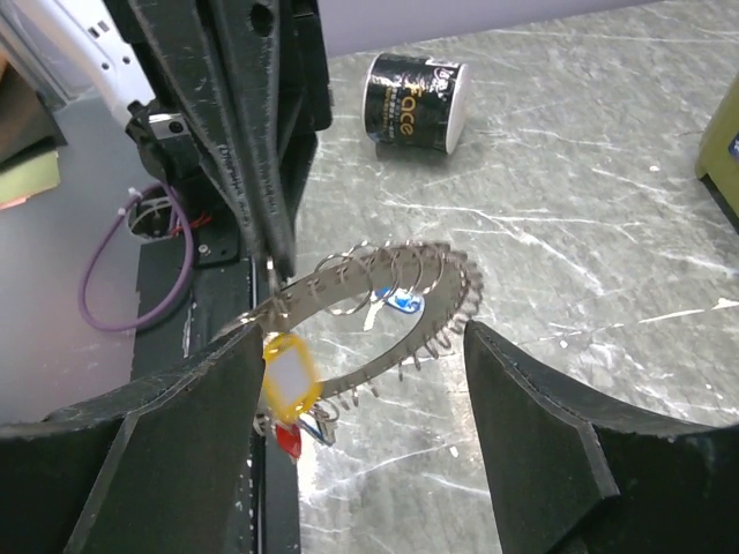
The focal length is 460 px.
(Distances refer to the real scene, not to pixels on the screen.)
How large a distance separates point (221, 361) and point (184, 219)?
0.452 metres

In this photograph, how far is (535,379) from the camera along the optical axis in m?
0.094

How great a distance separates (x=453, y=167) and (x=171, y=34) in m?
0.441

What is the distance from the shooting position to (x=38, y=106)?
650mm

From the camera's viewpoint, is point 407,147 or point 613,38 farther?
point 613,38

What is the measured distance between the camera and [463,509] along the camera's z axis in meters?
0.354

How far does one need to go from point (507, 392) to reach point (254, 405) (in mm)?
76

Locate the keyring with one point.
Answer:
(381, 271)

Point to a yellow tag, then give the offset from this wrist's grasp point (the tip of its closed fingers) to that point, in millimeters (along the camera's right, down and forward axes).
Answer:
[286,372], offset (-28, 18, 18)

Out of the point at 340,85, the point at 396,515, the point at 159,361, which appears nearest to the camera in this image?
the point at 396,515

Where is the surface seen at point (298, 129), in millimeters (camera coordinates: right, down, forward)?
(-34, -62, 195)

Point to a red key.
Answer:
(286, 439)

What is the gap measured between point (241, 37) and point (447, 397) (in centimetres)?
33.7

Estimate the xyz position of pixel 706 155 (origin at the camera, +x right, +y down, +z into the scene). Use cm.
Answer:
(35.3, -12.9, 48.3)

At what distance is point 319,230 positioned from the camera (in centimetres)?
51.5

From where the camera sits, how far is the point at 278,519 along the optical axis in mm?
364

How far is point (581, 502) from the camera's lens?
2.45 inches

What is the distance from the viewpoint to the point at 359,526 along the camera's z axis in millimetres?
355

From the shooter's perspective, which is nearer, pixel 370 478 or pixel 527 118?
pixel 370 478

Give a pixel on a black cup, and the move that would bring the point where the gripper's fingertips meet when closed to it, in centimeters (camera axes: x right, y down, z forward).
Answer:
(412,104), offset (4.3, -20.4, 34.4)

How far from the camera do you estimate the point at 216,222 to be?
522 millimetres
